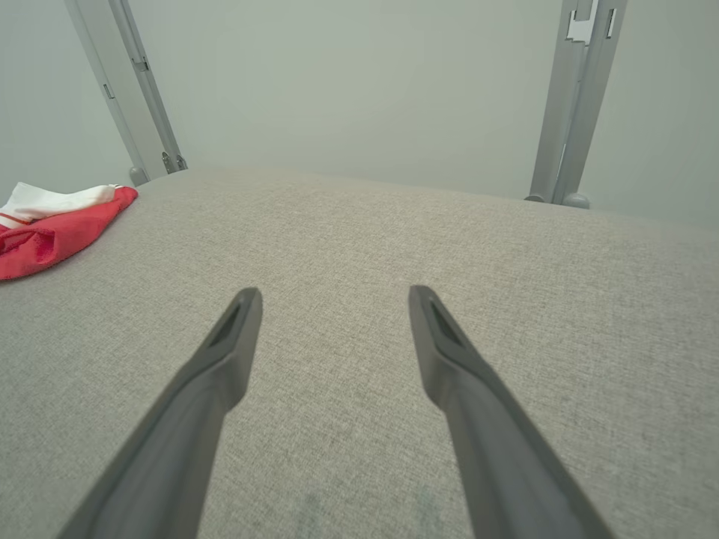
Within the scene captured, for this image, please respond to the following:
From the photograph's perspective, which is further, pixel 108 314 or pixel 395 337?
pixel 108 314

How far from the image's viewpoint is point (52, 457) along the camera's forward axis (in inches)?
7.02

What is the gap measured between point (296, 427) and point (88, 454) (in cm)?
11.4

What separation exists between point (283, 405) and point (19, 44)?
93.2cm

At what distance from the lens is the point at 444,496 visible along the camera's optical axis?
5.90 inches

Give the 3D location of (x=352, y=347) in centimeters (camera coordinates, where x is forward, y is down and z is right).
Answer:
(21.1, 4.4, -0.4)

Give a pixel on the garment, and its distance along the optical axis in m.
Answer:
[40, 227], 0.313 m

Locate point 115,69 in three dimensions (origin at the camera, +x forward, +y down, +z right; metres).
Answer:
(0.802, -0.473, -0.572)

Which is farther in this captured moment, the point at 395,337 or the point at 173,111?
the point at 173,111

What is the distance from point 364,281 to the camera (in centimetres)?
25.8

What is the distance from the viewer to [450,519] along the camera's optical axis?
0.144 meters

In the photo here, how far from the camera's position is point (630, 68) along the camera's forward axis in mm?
480

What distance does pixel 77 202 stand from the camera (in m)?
0.385

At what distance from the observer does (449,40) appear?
0.549m

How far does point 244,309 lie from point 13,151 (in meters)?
0.925

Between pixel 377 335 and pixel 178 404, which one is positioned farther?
pixel 377 335

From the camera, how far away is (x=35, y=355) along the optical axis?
0.237m

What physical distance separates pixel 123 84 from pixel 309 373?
3.172 ft
